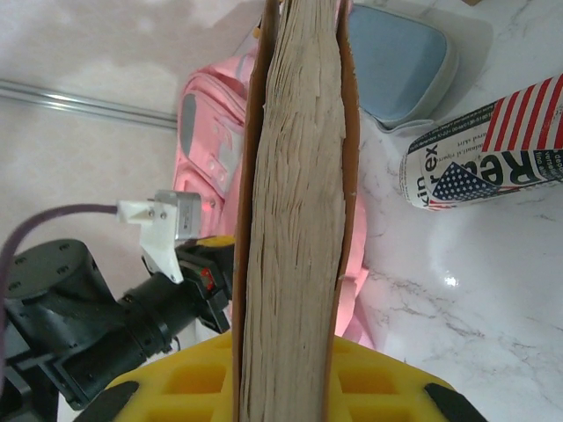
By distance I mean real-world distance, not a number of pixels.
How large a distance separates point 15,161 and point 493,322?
87.0cm

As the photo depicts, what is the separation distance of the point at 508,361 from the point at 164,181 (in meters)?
0.812

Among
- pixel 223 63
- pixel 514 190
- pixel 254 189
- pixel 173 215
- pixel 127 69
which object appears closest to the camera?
pixel 254 189

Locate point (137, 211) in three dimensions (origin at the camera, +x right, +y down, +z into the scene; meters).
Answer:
(-0.124, -0.002, 0.297)

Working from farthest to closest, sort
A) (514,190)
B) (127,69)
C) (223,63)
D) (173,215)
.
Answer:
(127,69)
(223,63)
(173,215)
(514,190)

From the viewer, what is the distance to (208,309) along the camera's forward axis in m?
0.298

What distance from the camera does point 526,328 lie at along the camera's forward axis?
0.747 feet

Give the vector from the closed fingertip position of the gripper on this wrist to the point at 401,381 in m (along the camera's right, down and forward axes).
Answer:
(0.022, -0.005, -0.029)

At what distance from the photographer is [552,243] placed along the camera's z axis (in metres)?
0.218

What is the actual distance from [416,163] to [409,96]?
0.056 metres

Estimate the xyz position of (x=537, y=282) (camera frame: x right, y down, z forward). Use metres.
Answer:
(0.167, 0.045, 0.224)

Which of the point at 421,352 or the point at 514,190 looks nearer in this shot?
the point at 514,190

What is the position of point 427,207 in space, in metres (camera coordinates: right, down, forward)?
(0.113, -0.005, 0.266)

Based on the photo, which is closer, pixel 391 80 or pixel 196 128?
pixel 391 80

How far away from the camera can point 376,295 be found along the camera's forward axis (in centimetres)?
34.0

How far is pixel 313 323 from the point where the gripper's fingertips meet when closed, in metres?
0.041

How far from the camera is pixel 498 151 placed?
21.2 centimetres

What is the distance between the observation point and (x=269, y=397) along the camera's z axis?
0.182 feet

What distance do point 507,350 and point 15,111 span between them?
930 millimetres

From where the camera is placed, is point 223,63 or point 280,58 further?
point 223,63

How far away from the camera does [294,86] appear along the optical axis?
6.0 cm

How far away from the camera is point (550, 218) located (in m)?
0.220

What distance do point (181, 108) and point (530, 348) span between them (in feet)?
1.705

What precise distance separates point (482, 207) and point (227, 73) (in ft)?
1.207

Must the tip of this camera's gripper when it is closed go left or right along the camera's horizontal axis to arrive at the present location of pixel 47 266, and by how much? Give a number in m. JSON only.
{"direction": "left", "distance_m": 0.155}

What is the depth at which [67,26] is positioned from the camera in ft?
1.859

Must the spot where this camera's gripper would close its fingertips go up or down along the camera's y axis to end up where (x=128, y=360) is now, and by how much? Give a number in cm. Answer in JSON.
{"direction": "down", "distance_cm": 7.5}
